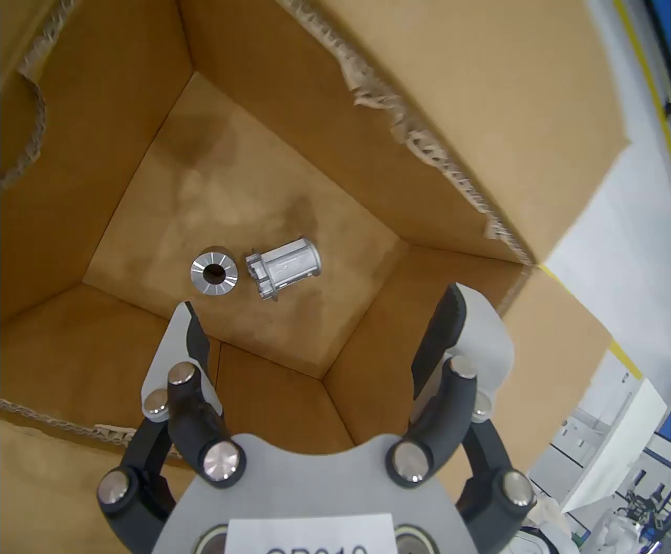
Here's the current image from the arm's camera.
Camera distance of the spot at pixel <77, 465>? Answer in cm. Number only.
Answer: 12.6
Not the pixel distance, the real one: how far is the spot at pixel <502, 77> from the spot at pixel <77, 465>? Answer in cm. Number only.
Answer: 31.8
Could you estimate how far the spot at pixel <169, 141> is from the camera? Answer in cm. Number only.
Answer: 22.8
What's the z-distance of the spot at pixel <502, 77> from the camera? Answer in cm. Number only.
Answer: 13.6
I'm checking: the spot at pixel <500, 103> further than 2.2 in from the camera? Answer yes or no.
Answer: Yes
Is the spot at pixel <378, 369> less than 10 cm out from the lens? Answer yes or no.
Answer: No
